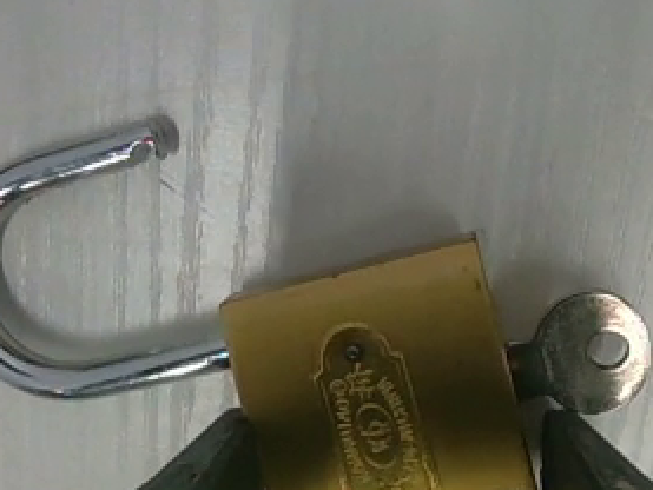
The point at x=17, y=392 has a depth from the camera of 15 cm.
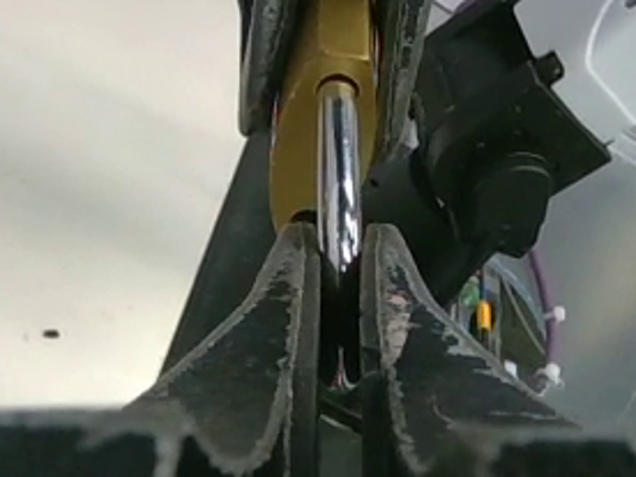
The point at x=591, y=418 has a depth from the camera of 48 cm.
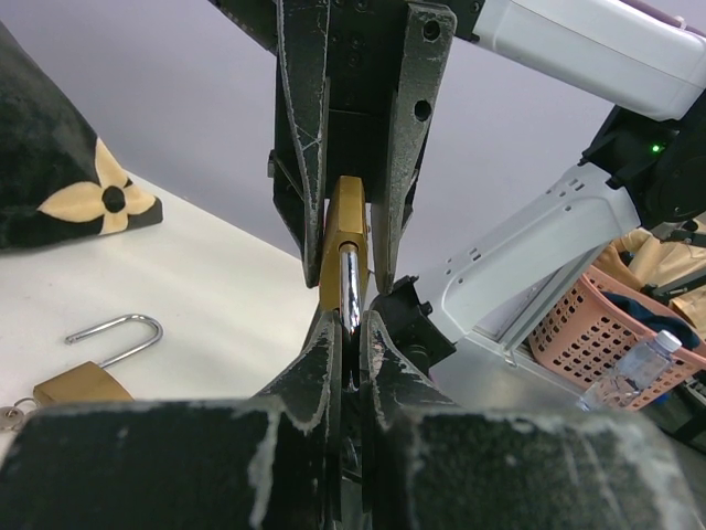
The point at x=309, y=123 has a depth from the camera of 18 cm.
